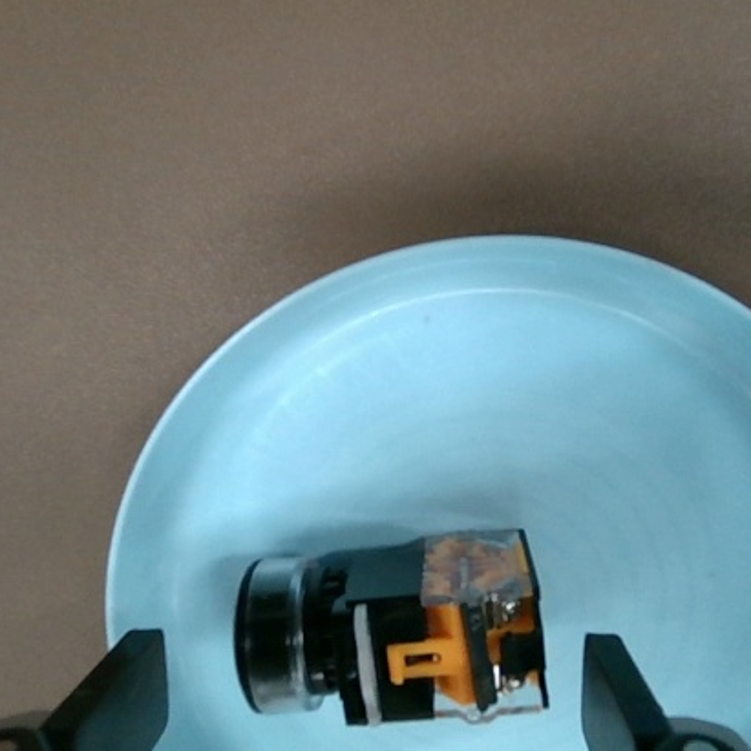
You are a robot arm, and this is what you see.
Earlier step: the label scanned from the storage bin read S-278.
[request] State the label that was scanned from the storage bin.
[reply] S-278
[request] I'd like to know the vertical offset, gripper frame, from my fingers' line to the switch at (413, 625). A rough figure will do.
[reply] Up by 2cm
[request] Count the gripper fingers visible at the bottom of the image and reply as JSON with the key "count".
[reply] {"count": 2}
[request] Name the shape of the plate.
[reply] Round
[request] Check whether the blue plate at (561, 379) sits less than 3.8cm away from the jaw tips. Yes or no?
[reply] No
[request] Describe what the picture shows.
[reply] A black and orange electrical component with a clear cover lies on a light blue plate on a brown surface, between two dark gripper fingers.
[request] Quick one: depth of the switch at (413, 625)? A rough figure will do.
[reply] 15cm
